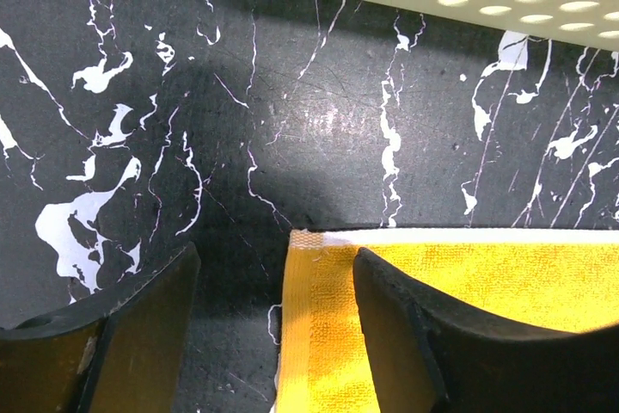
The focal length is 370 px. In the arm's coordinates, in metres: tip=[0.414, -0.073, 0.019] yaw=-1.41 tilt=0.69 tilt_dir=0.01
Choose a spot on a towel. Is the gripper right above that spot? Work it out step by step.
Towel: pixel (559, 279)
Where the gripper would land: (271, 253)
Offset right in the image ~ 0.133 m
Offset up in the image ~ -0.018 m
Image right, in the arm's axes = (cos(yaw), sin(yaw)) = (cos(-1.41), sin(-1.41)) = (0.160, -0.987)
Image up, in the arm's axes = (-sin(yaw), cos(yaw)) = (0.987, 0.160)
Move = offset right * image right + offset up * image up = 0.133 * (0.160, -0.987) + (-0.018) * (0.987, 0.160) = (0.004, -0.134) m
Target = tip + move = (0.414, -0.073) + (0.004, -0.134) = (0.418, -0.207) m
Length of the move = sqrt(0.004**2 + (-0.134)**2) = 0.134 m
Lined up (within 0.02 m)? 0.134 >= 0.02, so no
